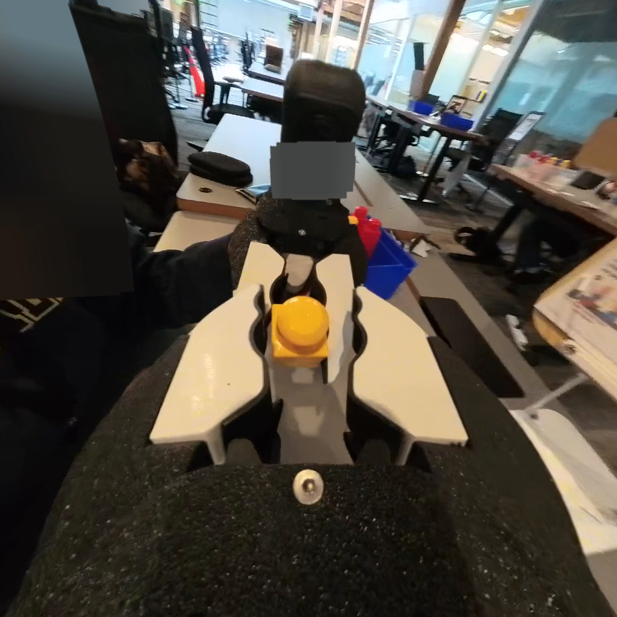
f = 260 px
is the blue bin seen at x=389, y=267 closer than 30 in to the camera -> yes
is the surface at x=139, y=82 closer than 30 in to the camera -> no
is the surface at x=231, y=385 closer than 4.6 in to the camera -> yes
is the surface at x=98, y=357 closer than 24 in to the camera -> yes
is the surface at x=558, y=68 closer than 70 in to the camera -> no
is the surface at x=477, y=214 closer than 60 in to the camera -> no
